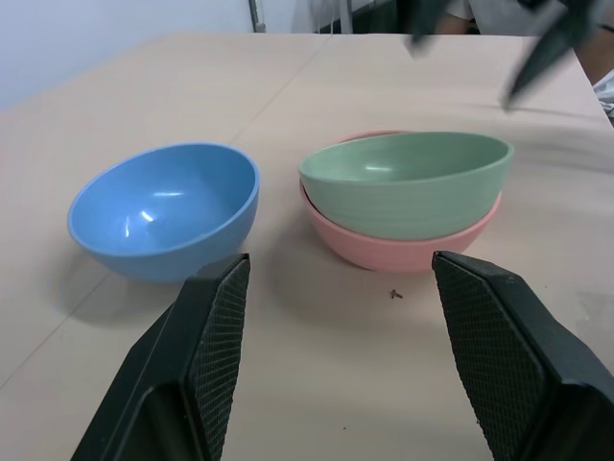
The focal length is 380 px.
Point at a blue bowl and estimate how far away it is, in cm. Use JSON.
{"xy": [165, 208], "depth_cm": 33.4}
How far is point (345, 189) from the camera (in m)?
0.214
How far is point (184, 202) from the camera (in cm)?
33.5
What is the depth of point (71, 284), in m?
0.289
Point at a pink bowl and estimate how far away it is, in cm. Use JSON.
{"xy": [403, 252], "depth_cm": 22.8}
